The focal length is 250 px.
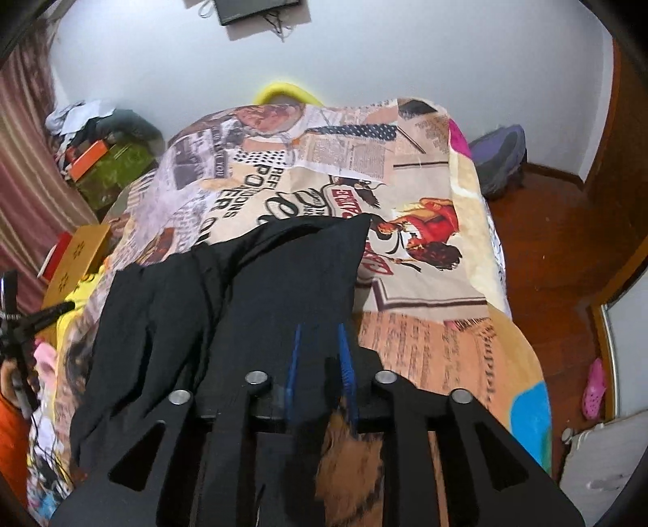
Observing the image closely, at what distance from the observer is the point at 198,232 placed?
361 mm

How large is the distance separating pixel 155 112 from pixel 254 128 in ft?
4.05

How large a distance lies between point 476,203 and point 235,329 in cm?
49.0

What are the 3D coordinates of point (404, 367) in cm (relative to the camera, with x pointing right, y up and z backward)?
(7.2, -8.0, -18.4)

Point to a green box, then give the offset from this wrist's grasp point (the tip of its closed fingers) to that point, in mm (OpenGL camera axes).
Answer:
[113, 170], offset (-1234, 633, -929)

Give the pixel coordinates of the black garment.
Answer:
(251, 292)

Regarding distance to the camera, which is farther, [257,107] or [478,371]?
[257,107]

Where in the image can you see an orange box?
[87, 158]

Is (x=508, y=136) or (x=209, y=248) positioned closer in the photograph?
(x=209, y=248)

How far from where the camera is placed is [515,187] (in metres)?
1.03

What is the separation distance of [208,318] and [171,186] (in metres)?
0.40

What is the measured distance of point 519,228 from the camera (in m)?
0.91

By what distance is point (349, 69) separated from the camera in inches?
36.64

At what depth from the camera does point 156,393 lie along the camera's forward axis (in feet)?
0.60

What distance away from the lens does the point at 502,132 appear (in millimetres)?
836

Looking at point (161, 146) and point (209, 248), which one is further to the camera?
point (161, 146)

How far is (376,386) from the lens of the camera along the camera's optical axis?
7.3 centimetres

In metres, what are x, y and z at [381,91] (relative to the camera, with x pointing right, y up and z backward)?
(0.334, 0.901, -1.007)

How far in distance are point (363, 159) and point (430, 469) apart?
20.54 inches

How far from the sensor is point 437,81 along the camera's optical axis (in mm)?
886

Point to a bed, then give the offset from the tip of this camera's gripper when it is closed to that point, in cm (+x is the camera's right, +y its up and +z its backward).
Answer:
(425,357), offset (9.1, -3.8, -5.7)
